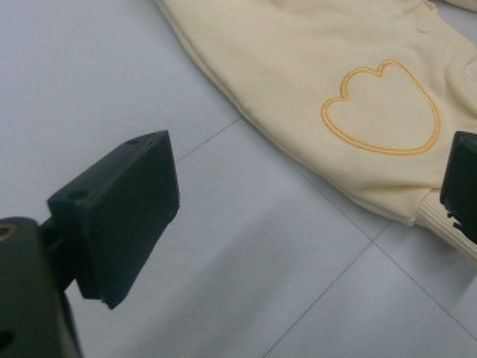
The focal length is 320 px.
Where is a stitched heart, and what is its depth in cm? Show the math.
Location: (380, 124)
Opposite edges: (344, 80), (430, 146)
Apparent span = sqrt((430 - 344)^2 + (146 - 80)^2) = 108 px
Real span ≈ 5.7 cm
Depth = focal length * real span / apparent span = 320 * 5.7 / 108 = 16.9 cm
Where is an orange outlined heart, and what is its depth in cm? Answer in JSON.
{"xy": [421, 149], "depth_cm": 15.5}
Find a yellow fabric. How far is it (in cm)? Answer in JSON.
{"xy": [352, 76], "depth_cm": 17.7}
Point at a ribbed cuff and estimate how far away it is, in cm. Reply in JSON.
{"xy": [433, 220], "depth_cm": 13.9}
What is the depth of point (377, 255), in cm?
14.6
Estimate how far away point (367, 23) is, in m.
0.20
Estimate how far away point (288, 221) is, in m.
0.15
